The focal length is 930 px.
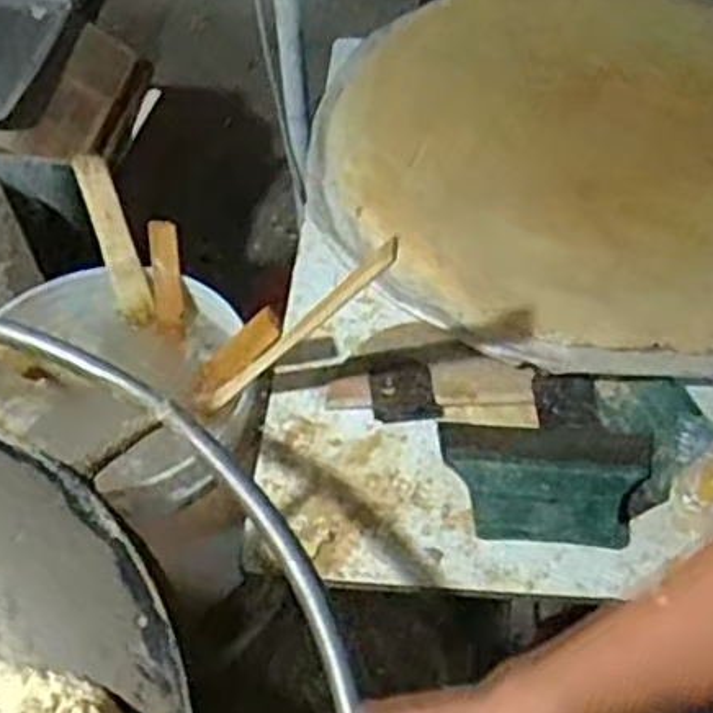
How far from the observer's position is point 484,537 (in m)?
0.822

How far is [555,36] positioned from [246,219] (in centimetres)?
77.4

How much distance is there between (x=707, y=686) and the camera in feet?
1.429

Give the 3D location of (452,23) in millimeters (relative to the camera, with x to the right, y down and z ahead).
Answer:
(126, -432, 1208)

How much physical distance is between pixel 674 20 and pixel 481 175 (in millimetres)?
391

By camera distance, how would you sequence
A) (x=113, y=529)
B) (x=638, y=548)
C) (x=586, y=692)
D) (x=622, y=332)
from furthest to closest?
(x=622, y=332)
(x=638, y=548)
(x=113, y=529)
(x=586, y=692)

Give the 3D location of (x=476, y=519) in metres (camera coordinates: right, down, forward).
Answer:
(0.109, 0.147, 0.833)

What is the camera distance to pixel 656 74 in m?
1.114

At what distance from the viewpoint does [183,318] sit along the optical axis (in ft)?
3.342

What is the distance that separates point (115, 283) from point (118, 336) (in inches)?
2.21

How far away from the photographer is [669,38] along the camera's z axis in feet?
3.764

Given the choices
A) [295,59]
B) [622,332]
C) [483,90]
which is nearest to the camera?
[622,332]

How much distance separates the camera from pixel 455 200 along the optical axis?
1.018 meters

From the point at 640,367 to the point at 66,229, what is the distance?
2.868ft

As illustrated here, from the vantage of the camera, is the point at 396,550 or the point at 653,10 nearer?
the point at 396,550

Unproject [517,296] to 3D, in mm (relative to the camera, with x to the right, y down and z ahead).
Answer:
(166, -61, 947)

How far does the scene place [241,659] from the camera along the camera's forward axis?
1110 mm

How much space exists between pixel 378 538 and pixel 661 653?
40.4cm

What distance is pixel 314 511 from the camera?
33.08 inches

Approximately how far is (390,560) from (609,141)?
21.47 inches

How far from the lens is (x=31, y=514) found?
634 millimetres

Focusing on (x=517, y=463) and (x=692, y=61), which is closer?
(x=517, y=463)

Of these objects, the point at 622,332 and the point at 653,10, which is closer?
the point at 622,332
